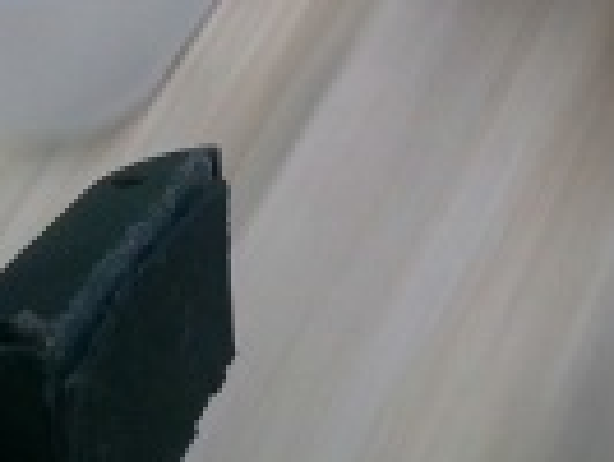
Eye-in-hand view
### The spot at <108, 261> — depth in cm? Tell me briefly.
7.8cm from the camera.

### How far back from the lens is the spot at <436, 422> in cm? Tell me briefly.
Somewhere near 16.2cm.

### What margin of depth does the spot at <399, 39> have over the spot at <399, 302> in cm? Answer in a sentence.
The gap is 2.7cm.

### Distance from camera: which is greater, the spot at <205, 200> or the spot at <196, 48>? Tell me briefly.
Looks like the spot at <196, 48>.

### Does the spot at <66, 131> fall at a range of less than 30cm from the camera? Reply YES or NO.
YES

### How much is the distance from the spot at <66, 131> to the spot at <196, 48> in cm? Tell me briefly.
Close to 2.9cm.

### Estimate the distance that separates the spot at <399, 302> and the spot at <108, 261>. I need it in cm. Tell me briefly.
About 10.0cm apart.

